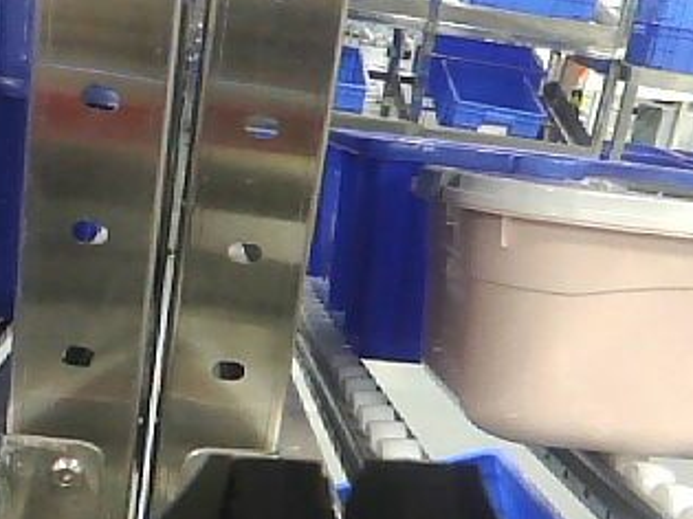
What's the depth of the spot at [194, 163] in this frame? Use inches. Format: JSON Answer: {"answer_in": 15.5}
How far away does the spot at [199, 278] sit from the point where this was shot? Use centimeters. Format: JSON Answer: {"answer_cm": 40.5}
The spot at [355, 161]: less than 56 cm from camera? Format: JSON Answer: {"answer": false}
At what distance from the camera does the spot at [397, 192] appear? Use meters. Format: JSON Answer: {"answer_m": 0.827}
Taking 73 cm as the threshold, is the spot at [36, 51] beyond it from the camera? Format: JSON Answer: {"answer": false}
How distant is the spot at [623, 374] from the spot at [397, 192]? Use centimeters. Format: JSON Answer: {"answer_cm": 27.4}
